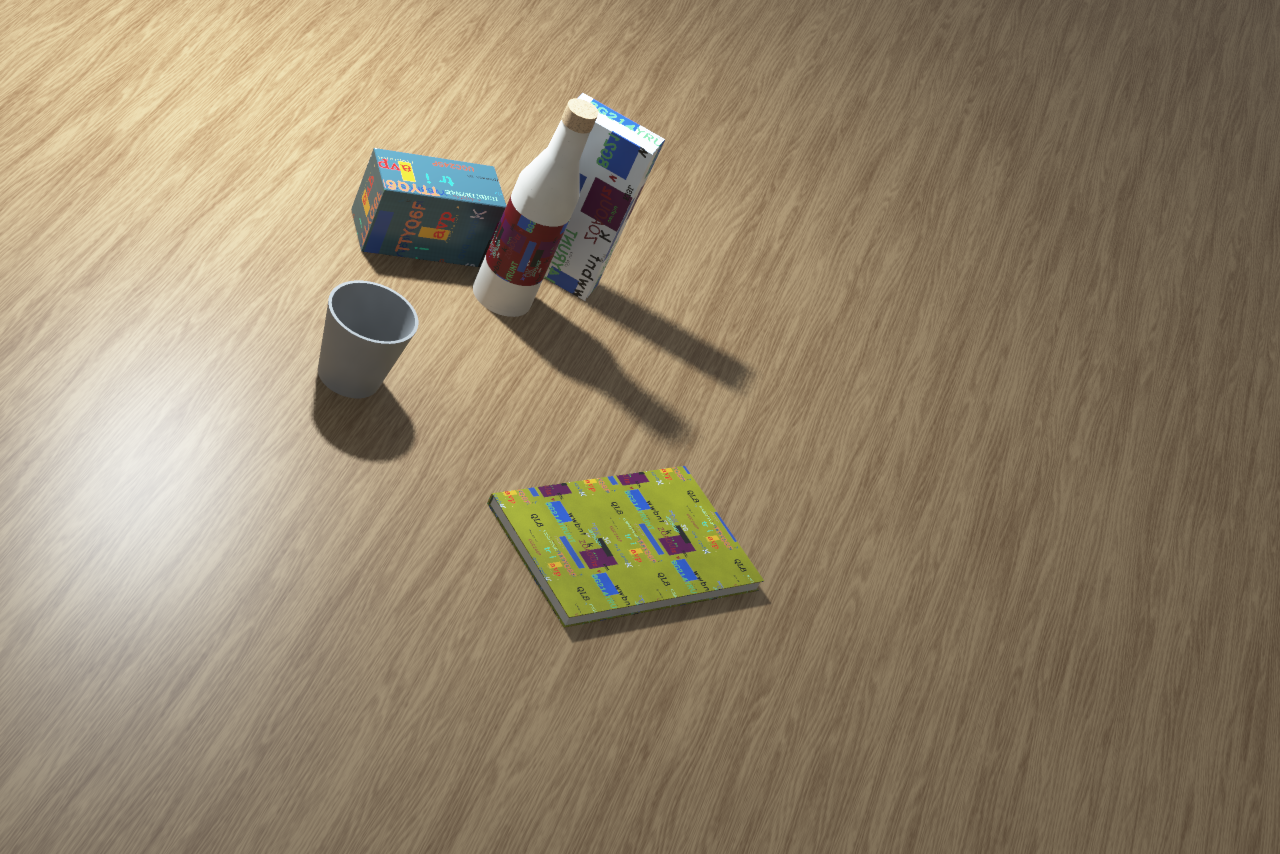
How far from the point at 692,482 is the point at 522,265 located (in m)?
0.267

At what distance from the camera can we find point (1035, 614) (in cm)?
214.3

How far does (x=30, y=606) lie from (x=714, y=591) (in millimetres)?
598

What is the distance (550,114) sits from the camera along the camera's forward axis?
2.466 meters

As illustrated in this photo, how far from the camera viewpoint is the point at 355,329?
2.029 metres

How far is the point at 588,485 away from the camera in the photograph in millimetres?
2017

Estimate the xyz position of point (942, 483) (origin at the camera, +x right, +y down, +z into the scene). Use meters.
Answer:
(0.301, 0.056, 2.240)

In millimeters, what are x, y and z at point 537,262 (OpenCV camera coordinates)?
(-97, -156, 2136)

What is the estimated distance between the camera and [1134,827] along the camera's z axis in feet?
6.483

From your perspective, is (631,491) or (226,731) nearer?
(226,731)

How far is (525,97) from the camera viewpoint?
247.3 cm

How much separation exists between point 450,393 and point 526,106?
0.514 m

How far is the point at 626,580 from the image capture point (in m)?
1.945

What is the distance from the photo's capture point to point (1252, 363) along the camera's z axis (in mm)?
2637

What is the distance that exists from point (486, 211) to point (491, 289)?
0.076m

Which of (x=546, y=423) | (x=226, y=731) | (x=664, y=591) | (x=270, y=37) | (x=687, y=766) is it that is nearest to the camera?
(x=226, y=731)

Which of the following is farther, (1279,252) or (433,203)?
(1279,252)
